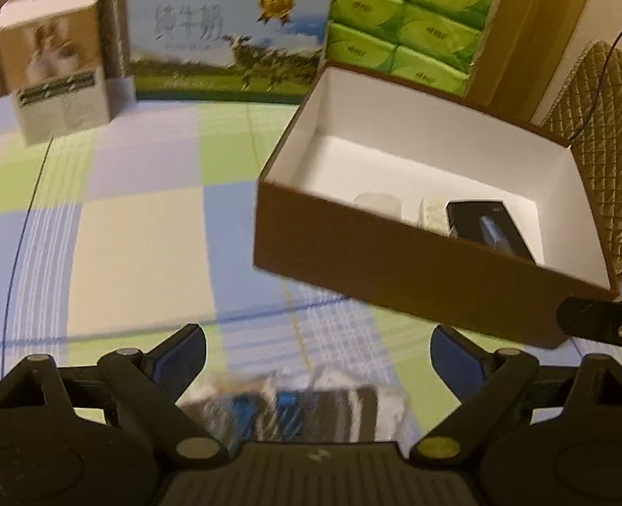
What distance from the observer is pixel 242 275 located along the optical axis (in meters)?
0.403

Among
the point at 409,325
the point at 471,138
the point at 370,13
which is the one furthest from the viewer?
the point at 370,13

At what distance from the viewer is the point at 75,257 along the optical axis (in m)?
0.380

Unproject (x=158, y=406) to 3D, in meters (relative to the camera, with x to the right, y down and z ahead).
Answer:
(-0.031, 0.031, 0.074)

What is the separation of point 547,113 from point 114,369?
3.502 feet

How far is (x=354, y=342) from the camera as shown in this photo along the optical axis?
1.235ft

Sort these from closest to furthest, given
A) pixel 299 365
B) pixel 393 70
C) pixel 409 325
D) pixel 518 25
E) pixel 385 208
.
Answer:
pixel 299 365, pixel 409 325, pixel 385 208, pixel 393 70, pixel 518 25

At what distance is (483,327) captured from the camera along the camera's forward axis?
383mm

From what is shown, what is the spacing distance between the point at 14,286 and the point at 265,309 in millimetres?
266

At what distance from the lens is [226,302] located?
382 millimetres

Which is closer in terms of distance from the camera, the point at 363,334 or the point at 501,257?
the point at 501,257

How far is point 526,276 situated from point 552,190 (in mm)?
251

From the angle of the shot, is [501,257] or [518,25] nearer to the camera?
[501,257]

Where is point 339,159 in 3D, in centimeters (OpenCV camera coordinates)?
(3.7, -12.2, 52.7)

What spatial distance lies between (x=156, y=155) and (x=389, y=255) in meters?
0.324

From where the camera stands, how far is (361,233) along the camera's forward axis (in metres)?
0.327

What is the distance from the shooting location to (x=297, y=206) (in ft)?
1.063

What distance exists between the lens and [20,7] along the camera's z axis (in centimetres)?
35.2

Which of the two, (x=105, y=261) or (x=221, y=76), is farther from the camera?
(x=221, y=76)

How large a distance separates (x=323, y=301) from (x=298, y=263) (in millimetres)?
48

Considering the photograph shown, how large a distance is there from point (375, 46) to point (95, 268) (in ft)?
1.805

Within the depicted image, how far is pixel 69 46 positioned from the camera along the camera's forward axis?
0.393 metres

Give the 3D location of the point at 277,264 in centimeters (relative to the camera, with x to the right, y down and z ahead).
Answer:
(-3.2, 1.1, 39.3)
